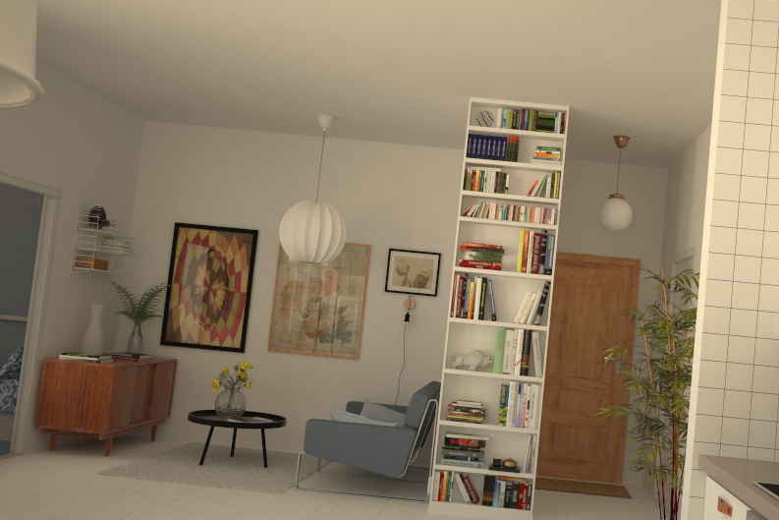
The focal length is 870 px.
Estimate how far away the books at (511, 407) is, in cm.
614.8
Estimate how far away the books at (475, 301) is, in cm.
619.9
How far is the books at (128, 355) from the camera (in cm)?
749.0
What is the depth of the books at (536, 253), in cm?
620.9
